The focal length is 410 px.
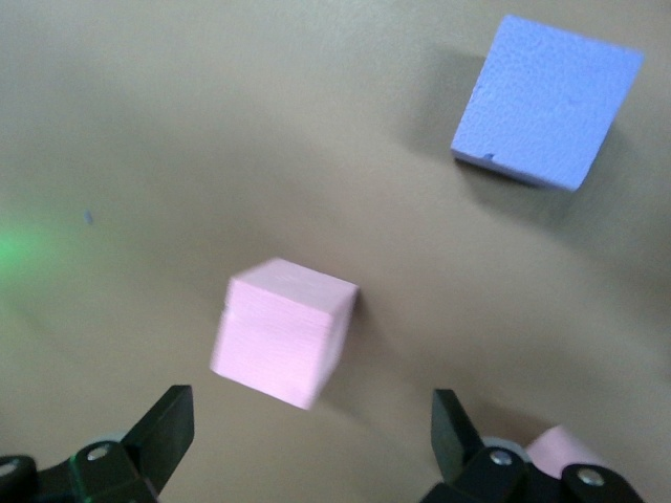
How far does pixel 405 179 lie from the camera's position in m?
0.250

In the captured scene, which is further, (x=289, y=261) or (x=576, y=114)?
(x=289, y=261)

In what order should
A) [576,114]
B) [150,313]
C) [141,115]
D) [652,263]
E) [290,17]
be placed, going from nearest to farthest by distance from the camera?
1. [576,114]
2. [652,263]
3. [290,17]
4. [141,115]
5. [150,313]

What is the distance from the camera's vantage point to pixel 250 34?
0.852 ft

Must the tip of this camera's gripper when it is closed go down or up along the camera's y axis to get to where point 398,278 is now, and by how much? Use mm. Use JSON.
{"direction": "up", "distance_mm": 48}

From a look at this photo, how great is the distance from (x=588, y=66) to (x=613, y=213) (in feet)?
0.309

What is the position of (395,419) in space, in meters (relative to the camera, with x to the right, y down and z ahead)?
(0.039, 0.112, 0.277)

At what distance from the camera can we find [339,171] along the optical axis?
0.852ft

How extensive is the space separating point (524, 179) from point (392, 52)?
10.7cm

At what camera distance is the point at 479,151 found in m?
0.183

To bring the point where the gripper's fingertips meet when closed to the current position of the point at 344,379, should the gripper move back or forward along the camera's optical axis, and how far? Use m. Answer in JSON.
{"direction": "forward", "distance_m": 0.118}

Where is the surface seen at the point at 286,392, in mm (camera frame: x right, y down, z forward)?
(-29, 76, 225)

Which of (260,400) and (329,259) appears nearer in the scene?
(329,259)

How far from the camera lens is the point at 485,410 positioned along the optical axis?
0.261 m

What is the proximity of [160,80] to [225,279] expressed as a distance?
0.479 ft

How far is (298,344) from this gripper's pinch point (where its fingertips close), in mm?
57

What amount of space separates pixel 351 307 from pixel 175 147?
0.548ft

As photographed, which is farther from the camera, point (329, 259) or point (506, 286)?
point (329, 259)

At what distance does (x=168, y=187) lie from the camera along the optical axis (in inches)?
11.51

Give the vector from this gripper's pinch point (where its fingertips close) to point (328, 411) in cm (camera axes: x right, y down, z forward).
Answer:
(0.3, 4.8, 12.5)

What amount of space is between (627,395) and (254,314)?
22.4 centimetres

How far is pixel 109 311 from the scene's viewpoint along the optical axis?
0.323 meters

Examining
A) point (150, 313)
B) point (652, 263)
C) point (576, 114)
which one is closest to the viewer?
point (576, 114)

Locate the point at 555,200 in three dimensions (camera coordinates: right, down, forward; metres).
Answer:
(0.124, -0.032, 0.232)

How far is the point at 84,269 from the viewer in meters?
0.323

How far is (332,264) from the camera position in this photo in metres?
0.270

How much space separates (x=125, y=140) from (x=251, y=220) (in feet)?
0.373
